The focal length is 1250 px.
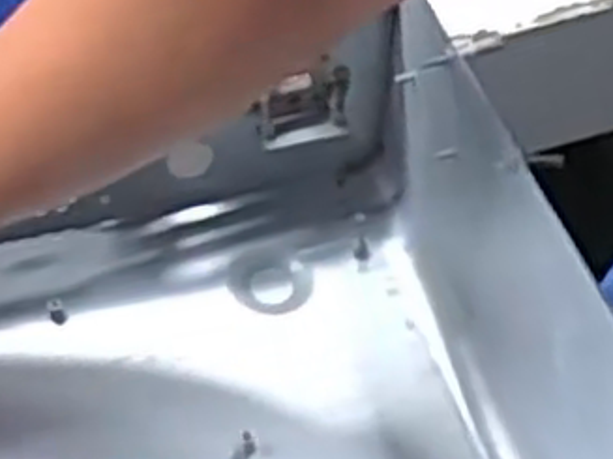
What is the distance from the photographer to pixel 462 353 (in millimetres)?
482

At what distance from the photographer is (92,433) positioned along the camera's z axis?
456 millimetres

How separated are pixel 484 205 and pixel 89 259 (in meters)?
0.163

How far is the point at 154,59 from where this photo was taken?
13.46 inches

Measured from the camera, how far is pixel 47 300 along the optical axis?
49.2 cm

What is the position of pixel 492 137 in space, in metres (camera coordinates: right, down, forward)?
(0.057, -0.030, 0.409)

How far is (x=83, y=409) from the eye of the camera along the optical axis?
46.2cm

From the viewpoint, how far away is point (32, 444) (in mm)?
453

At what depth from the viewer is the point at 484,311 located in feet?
1.504

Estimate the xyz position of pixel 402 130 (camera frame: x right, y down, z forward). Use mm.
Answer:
(37, -39, 502)

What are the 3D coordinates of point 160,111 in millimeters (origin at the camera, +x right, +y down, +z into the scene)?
(-42, -34, 358)

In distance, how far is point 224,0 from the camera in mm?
334

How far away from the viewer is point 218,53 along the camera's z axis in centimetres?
34.4
